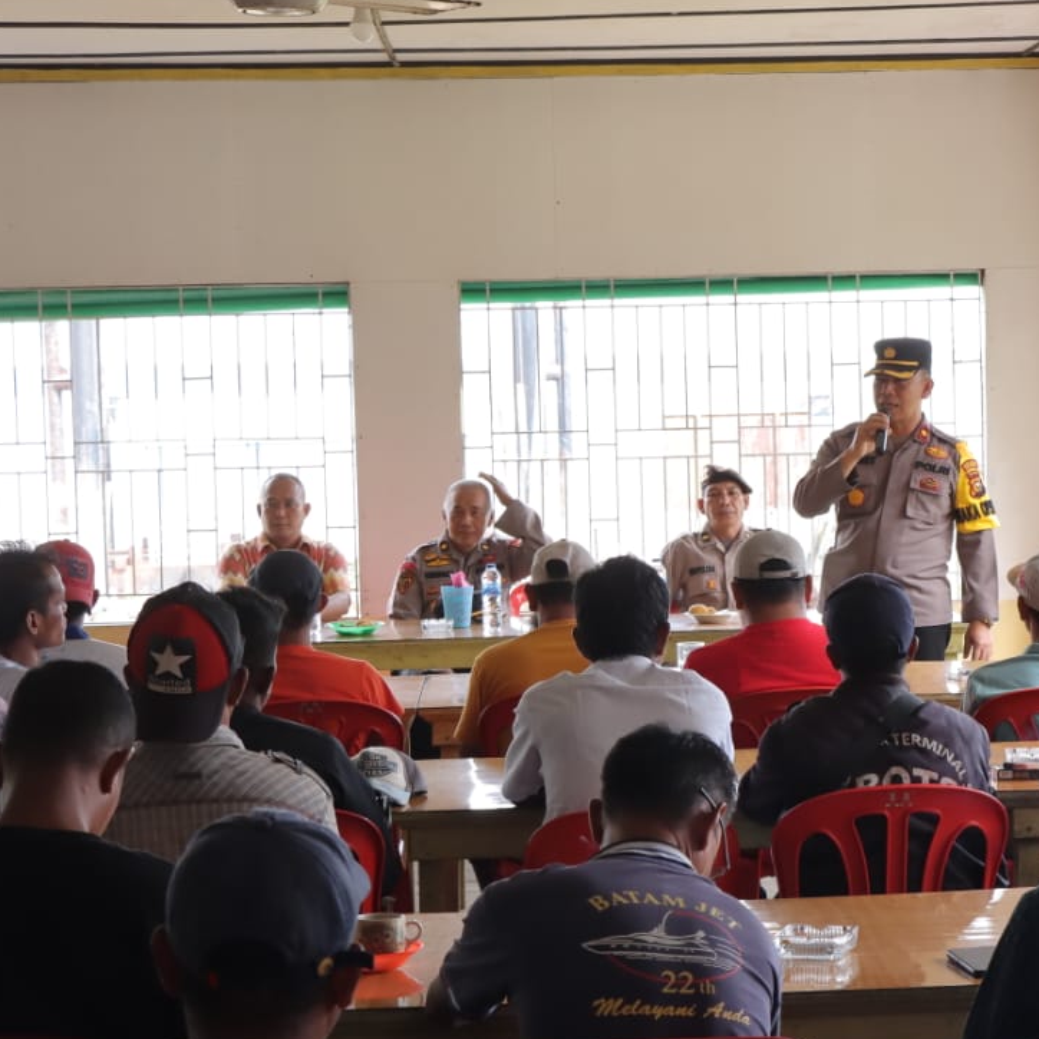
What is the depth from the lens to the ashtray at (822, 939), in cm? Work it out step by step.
Opposite edges: (776, 940), (857, 942)
True span parallel to the image plane ≈ 12.1 cm
Span in pixels = √((857 − 776)² + (942 − 940)²) = 81 px
Focal length ≈ 2140 px
Distance from the camera = focal length × true span ÷ span in pixels = 2140 × 12.1 ÷ 81 = 319.7 cm
